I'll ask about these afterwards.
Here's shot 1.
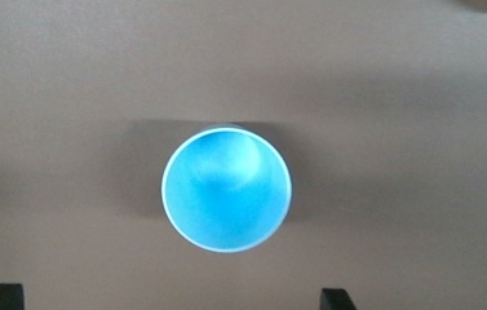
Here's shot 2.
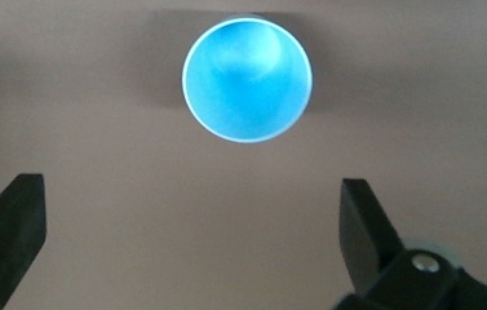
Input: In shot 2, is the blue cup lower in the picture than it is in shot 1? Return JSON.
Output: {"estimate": "no"}
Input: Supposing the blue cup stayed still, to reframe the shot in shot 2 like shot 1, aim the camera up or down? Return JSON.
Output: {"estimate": "up"}
